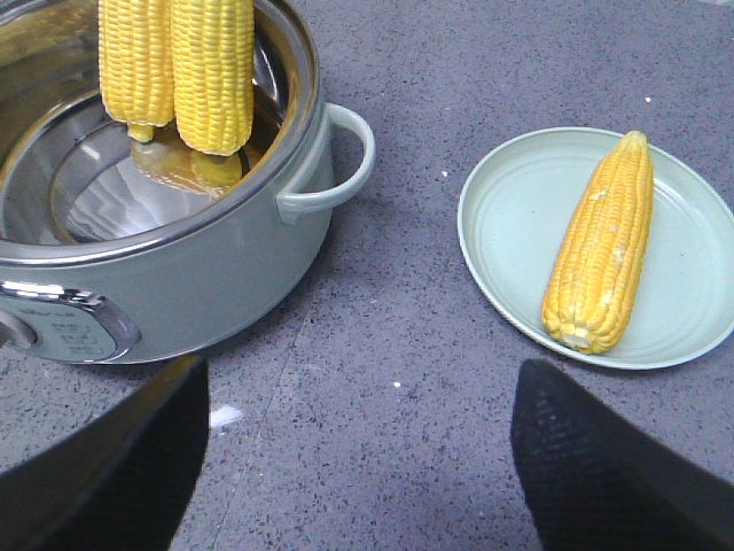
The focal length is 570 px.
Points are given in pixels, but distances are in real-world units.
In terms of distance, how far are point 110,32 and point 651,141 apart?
16.30 inches

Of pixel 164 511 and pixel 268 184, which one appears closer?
pixel 164 511

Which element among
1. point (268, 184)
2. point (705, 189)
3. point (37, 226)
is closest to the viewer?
point (268, 184)

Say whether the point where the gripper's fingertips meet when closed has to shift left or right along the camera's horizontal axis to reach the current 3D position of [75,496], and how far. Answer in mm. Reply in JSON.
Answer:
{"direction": "left", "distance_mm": 35}

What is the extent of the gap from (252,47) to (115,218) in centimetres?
14.6

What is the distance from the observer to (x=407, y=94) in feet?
1.651

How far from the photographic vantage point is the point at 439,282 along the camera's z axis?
1.324 ft

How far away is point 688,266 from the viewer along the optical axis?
0.401 metres

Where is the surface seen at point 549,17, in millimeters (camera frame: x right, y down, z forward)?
(180, -238, 564)

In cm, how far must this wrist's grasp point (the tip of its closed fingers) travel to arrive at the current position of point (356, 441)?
23.9

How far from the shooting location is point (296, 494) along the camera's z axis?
0.329 metres

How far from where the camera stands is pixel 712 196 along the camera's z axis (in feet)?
1.362

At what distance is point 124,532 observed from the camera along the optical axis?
3.19 inches

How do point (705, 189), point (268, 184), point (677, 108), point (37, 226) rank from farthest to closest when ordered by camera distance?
point (677, 108) > point (705, 189) > point (37, 226) > point (268, 184)

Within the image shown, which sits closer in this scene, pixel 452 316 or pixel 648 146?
pixel 452 316

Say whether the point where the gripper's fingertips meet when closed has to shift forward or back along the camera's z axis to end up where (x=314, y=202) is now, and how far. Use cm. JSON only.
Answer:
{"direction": "forward", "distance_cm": 16.8}

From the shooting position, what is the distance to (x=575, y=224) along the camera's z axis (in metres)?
0.387

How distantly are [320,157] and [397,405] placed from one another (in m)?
0.161

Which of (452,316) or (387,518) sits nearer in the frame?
(387,518)

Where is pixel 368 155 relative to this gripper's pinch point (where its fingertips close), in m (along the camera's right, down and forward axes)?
(0.001, -0.085, 0.180)

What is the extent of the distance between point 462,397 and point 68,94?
0.337 m

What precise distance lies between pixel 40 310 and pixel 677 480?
0.898 feet

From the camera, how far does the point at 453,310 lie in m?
0.392

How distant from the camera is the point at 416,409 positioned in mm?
356

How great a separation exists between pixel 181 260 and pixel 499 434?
0.702ft

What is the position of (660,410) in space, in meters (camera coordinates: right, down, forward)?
(0.183, 0.095, 0.359)

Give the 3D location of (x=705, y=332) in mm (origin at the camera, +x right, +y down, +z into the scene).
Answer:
(216, 47, 365)
